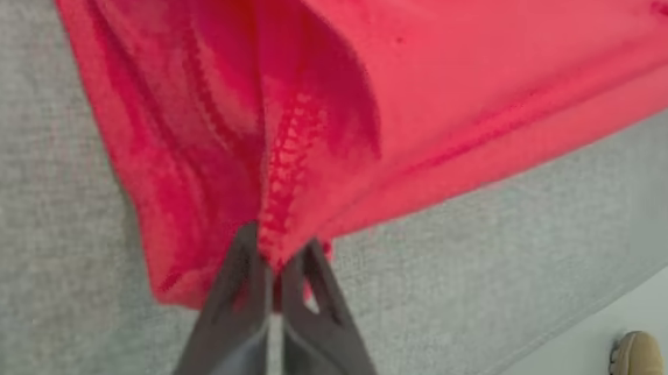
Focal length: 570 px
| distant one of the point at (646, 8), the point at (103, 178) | the point at (646, 8) |
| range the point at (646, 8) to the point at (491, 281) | 5.6in |
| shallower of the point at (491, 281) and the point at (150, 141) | the point at (150, 141) |
